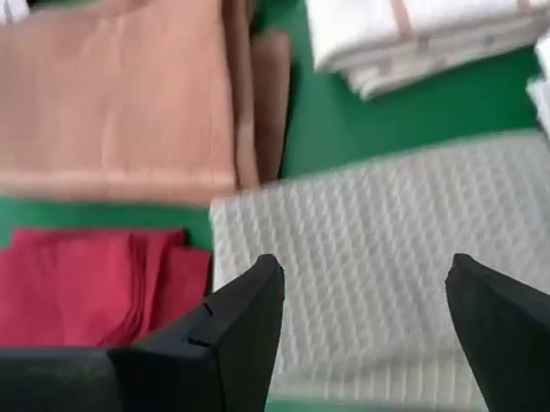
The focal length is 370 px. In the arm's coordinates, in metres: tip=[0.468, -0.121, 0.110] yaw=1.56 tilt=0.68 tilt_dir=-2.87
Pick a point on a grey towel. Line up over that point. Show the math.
Grey towel: pixel (419, 263)
Spot straight below the gripper: (386, 294)
Gap right in the picture ≈ 0.018 m
Gap up in the picture ≈ 0.015 m
Picture right, in the arm's axes = (cos(yaw), sin(yaw)) = (cos(1.56), sin(1.56)) = (0.011, 1.000)
Picture up, in the arm's axes = (-sin(yaw), cos(yaw)) = (-1.000, 0.011)
Move = gap right * picture right + gap up * picture up = 0.018 * (0.011, 1.000) + 0.015 * (-1.000, 0.011) = (-0.015, 0.018) m
Target = tip + move = (0.468, -0.121) + (-0.015, 0.018) = (0.453, -0.103) m
Distance to move = sqrt((-0.015)^2 + 0.018^2) = 0.023 m
Lined up before moving (within 0.02 m)? 0.023 >= 0.02, so no
